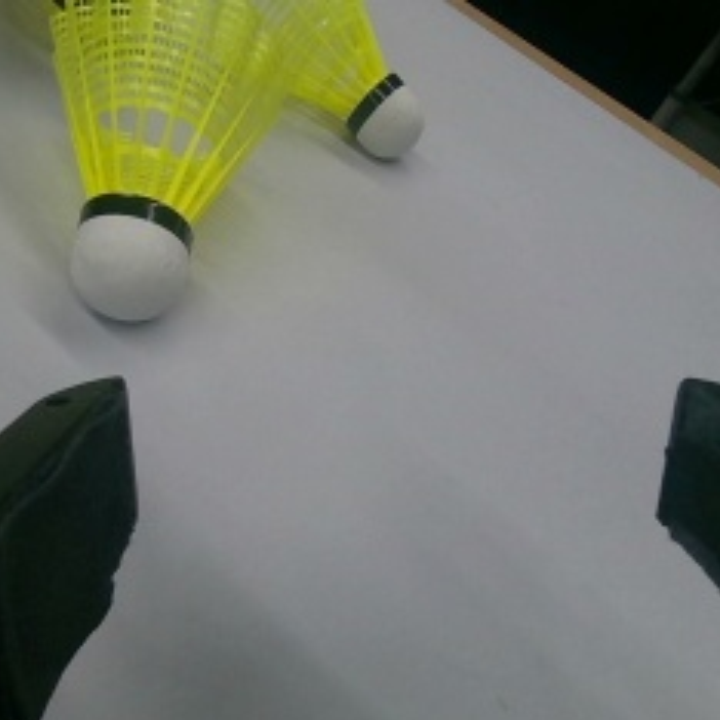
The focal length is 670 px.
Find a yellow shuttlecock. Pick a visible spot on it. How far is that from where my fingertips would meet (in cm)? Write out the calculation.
Where the fingertips would meet: pixel (396, 408), depth ≈ 11.2 cm
Yellow shuttlecock: pixel (346, 84), depth ≈ 24.3 cm
Forward = object depth - fingertip depth = 24.3 - 11.2 = 13.1 cm
Right of the fingertips ≈ -0.8 cm
Down from the fingertips ≈ -11.0 cm
Total distance = sqrt(forward^2 + right^2 + down^2) = sqrt(13.1^2 + (-0.8)^2 + (-11.0)^2) = 17.1 cm
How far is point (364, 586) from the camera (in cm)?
14.1
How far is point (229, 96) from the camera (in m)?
0.167
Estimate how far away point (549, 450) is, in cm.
18.5
